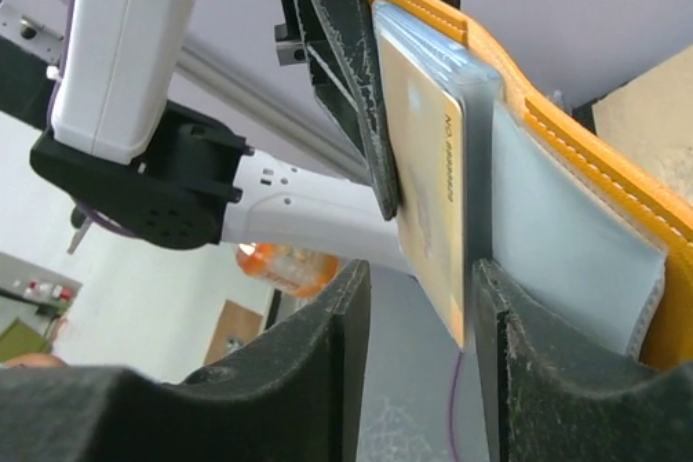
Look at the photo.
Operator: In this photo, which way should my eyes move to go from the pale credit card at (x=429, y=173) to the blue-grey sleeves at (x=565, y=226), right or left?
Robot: Right.
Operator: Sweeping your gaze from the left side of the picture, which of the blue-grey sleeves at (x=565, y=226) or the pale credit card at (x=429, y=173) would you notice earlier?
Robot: The pale credit card.
